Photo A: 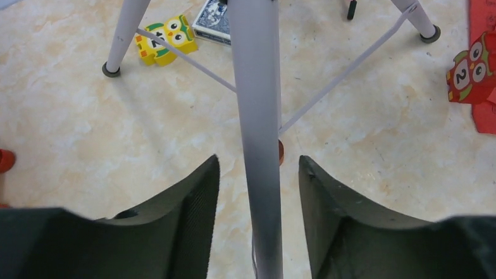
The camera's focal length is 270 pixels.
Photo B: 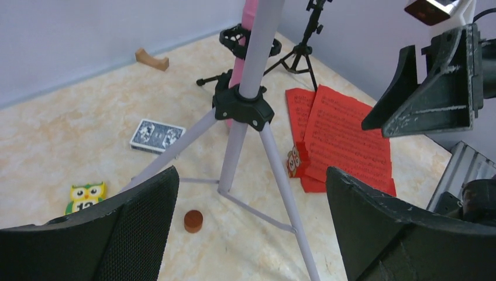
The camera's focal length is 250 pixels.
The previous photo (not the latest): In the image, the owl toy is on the right.
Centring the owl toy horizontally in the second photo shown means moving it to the right.
